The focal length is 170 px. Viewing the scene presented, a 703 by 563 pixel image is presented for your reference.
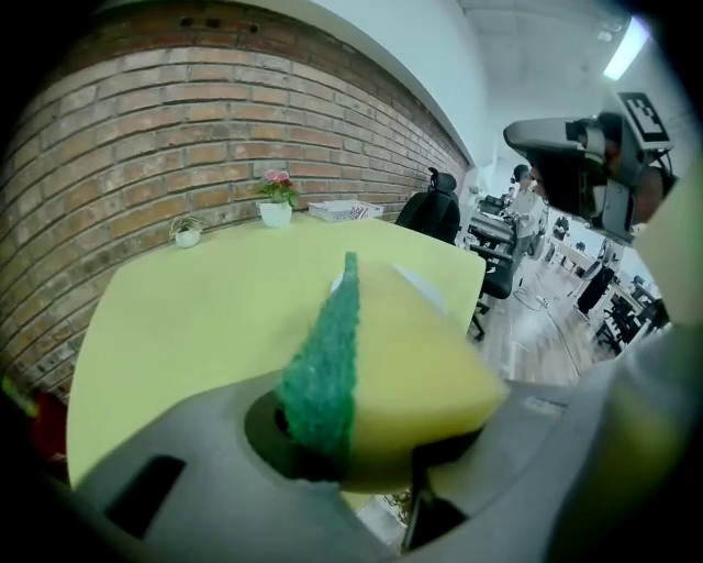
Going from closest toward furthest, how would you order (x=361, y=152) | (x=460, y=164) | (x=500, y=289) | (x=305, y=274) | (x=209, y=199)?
(x=305, y=274), (x=209, y=199), (x=361, y=152), (x=500, y=289), (x=460, y=164)

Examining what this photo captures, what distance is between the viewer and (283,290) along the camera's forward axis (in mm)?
214

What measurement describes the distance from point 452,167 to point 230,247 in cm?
221.3

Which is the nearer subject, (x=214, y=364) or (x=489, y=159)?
(x=214, y=364)

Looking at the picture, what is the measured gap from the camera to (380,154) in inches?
28.56

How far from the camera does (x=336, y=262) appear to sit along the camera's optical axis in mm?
293

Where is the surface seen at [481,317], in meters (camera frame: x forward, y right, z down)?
(1.304, 1.170, 0.353)

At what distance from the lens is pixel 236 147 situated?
32.7 centimetres

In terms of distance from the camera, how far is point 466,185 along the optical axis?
2147 millimetres

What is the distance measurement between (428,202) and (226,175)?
2.680 feet

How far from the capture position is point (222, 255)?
0.278 meters

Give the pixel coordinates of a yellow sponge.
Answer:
[412,368]

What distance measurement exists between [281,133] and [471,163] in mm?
2763

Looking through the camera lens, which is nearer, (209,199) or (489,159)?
(209,199)

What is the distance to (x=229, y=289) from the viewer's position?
202 mm

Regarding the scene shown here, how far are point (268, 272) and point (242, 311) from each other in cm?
8.9

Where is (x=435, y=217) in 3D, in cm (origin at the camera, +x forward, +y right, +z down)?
(69.6, 36.9, -28.6)

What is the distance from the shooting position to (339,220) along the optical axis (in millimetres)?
508
